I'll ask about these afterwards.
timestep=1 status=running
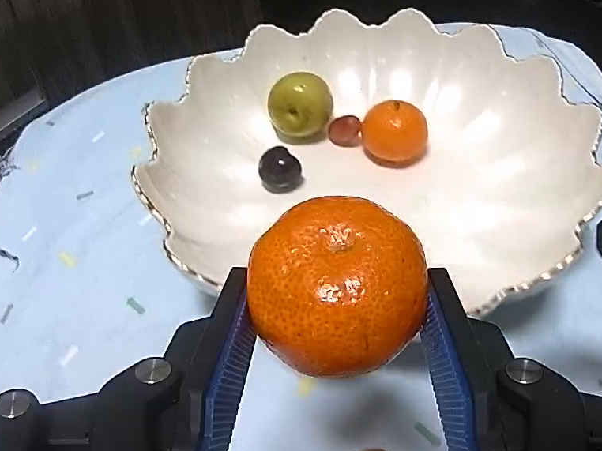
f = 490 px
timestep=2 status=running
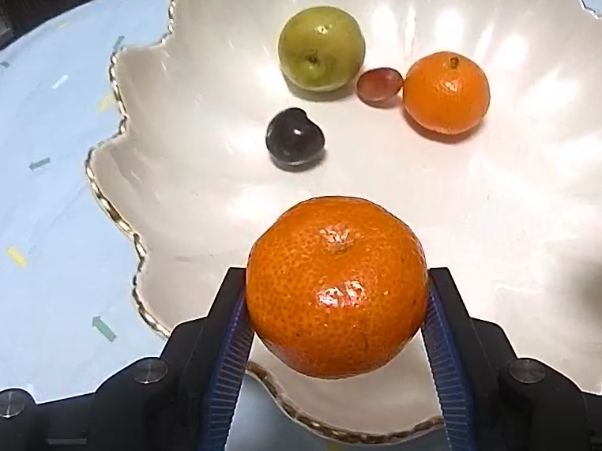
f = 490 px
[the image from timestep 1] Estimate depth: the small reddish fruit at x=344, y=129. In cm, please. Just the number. 34
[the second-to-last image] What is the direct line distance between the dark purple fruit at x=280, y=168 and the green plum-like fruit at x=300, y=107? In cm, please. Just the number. 5
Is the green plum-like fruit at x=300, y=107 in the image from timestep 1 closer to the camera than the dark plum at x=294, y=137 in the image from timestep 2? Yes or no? No
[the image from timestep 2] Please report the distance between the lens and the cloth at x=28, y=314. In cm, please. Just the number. 19
